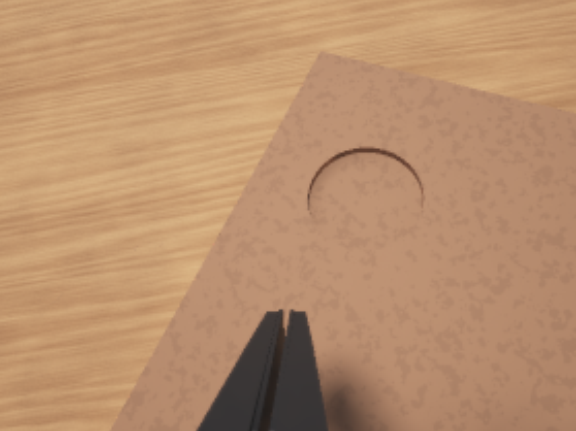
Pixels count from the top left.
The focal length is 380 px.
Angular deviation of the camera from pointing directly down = 27 deg
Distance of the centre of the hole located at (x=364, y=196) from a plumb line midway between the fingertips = 2.2 in
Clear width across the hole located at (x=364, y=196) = 1.7 in
